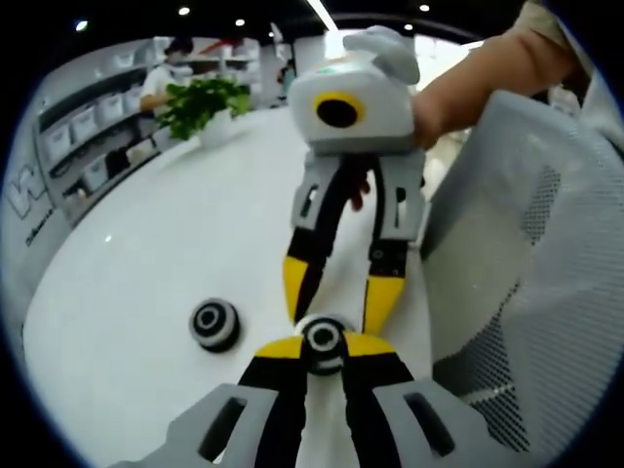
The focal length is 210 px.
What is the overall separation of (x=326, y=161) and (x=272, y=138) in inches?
20.27

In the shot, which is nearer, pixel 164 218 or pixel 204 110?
pixel 164 218

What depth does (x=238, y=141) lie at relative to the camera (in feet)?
2.05

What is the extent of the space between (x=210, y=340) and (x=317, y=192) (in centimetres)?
13.5

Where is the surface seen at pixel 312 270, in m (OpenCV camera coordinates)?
(-0.004, 0.021, 0.142)

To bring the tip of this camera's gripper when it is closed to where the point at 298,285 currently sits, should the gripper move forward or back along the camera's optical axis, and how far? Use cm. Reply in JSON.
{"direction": "forward", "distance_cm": 2.4}

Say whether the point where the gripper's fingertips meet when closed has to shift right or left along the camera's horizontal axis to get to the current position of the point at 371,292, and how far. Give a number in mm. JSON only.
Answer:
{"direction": "right", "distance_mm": 28}

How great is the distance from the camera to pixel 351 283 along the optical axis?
176 millimetres

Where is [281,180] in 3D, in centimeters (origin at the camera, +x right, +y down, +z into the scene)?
(-6.3, -9.9, 33.6)

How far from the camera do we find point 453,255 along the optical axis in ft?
0.60

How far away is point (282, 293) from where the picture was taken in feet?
0.57

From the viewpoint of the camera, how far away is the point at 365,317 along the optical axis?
0.388 ft

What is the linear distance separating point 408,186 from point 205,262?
213 millimetres

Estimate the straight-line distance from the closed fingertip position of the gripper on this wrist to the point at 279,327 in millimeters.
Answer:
50

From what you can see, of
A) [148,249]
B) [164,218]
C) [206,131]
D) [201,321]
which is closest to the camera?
[201,321]

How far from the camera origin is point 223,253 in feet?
0.71

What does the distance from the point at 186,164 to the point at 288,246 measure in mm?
567

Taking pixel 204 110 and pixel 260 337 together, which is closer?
pixel 260 337

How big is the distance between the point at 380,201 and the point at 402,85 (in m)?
0.07

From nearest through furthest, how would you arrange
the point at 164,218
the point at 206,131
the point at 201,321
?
the point at 201,321 < the point at 164,218 < the point at 206,131

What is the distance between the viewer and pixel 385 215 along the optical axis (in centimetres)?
11.9

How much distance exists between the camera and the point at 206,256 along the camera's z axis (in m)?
0.22

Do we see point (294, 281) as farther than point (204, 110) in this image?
No

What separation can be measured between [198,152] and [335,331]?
78.2 cm

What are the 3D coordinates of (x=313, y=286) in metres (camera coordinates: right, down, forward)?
(-0.004, 0.034, 0.148)

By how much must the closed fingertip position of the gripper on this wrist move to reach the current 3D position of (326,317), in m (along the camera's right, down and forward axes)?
(0.001, -0.006, 0.019)

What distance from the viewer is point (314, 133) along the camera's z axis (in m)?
0.12
